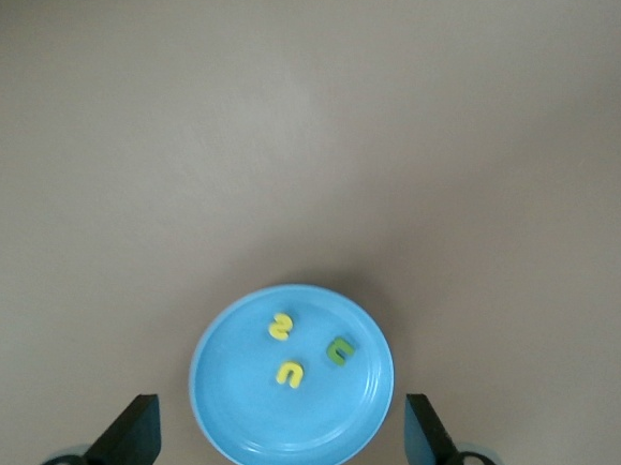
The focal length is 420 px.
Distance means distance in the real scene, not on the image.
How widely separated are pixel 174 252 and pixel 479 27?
14.59 inches

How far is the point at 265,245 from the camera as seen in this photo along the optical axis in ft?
1.35

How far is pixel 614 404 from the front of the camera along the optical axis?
464mm

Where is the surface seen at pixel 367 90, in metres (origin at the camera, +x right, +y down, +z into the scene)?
(0.055, -0.137, 0.405)

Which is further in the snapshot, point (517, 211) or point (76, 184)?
point (517, 211)

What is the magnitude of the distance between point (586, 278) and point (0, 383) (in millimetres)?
611

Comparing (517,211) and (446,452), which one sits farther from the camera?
(517,211)

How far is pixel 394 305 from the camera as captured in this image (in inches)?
16.87

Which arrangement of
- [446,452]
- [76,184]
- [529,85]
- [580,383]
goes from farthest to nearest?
[580,383] → [529,85] → [76,184] → [446,452]

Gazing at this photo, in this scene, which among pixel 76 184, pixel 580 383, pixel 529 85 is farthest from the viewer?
pixel 580 383

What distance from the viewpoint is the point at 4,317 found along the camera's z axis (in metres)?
0.39

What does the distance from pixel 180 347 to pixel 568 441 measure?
0.45 m

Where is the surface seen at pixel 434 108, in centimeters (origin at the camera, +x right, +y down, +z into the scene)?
(12.3, -12.2, 41.3)

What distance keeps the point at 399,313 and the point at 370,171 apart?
149mm

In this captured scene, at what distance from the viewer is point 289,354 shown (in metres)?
0.42

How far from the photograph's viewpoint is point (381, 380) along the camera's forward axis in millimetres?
416

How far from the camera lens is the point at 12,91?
0.37 meters

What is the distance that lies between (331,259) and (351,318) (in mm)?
62

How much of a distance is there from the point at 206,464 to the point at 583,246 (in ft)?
1.52

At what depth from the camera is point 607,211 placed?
0.44 meters

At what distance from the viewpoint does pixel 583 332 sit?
1.482ft

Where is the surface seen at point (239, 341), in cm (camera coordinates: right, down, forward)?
(-7.1, 10.9, 41.1)
